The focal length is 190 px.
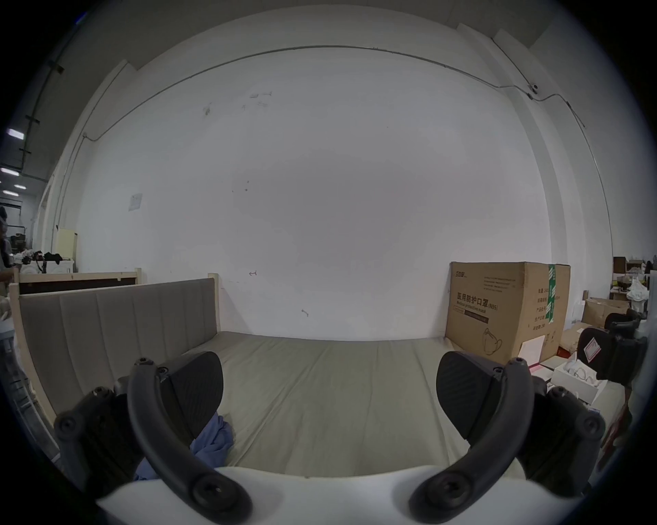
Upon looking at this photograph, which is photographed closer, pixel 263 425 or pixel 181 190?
pixel 263 425

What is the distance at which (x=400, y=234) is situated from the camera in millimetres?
1123

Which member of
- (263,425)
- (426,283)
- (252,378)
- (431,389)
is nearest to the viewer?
(263,425)

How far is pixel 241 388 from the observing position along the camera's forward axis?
1.842 ft

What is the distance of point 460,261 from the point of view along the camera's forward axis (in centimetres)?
111.0

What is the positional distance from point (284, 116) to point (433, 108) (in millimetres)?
1199

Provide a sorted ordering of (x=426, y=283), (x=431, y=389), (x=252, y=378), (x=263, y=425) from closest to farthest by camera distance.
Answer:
(x=263, y=425), (x=431, y=389), (x=252, y=378), (x=426, y=283)

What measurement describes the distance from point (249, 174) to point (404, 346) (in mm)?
1441

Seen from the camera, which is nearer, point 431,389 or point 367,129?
point 431,389

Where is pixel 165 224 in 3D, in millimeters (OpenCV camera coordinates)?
(-1292, -309, 1163)

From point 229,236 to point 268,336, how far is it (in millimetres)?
683

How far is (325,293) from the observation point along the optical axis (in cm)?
113.2

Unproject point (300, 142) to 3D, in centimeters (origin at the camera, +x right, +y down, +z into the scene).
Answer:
(-19.2, -82.0, 114.1)

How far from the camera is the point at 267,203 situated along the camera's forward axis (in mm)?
1144

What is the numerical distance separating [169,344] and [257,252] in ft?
2.388

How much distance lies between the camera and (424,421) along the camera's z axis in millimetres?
398

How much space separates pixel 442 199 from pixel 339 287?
0.894 metres

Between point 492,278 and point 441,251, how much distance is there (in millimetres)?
436

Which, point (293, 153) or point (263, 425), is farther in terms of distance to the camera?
point (293, 153)

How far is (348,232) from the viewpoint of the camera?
113.1 centimetres

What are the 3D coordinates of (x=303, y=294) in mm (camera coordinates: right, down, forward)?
(-150, 184, 1135)

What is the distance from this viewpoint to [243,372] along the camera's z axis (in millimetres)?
669

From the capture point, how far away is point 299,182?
3.738 ft
